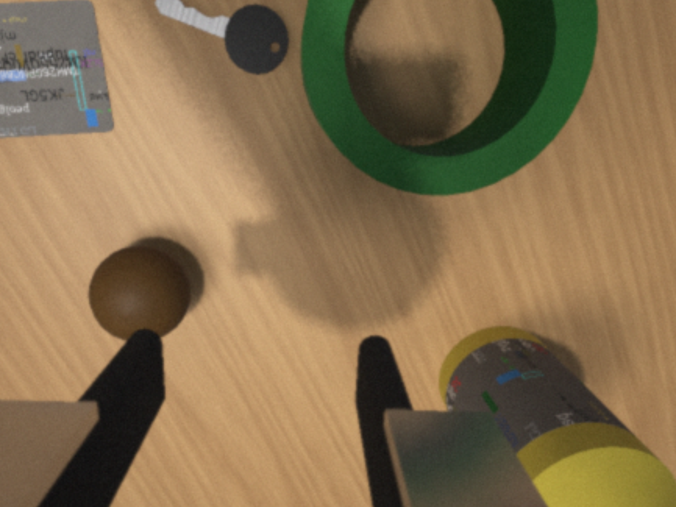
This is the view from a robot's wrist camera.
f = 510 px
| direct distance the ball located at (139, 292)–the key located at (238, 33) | 118 mm |
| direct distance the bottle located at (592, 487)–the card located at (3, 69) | 283 mm |
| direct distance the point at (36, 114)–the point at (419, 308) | 203 mm |
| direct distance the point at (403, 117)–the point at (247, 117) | 72 mm |
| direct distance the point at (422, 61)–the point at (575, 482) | 179 mm |
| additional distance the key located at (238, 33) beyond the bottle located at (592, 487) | 48 mm |
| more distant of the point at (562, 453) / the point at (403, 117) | The point at (403, 117) |
